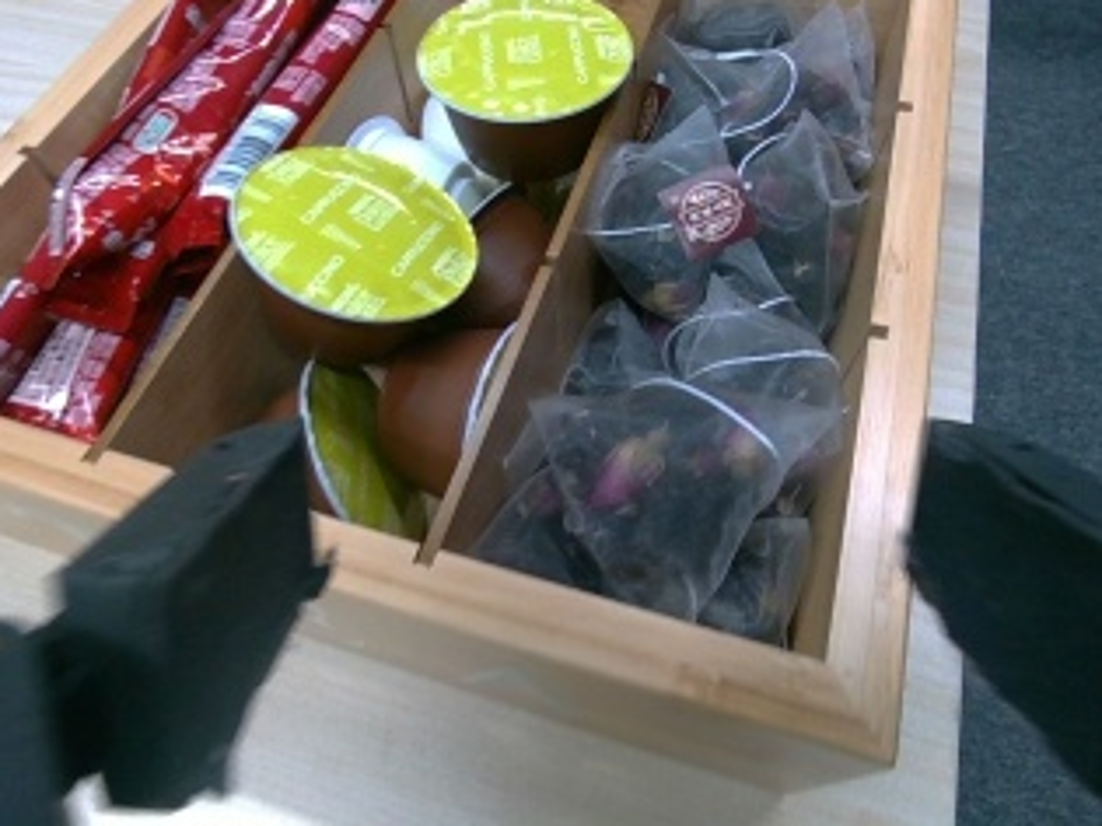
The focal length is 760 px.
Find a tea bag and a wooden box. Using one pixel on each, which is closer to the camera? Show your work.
Tea bag: pixel (806, 197), depth ≈ 18.2 cm
Wooden box: pixel (778, 715), depth ≈ 11.7 cm
Comparison: 11.7 < 18.2
Closer to the camera: wooden box
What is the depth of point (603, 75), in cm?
18.1
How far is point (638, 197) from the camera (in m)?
0.19
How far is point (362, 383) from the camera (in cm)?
19.3
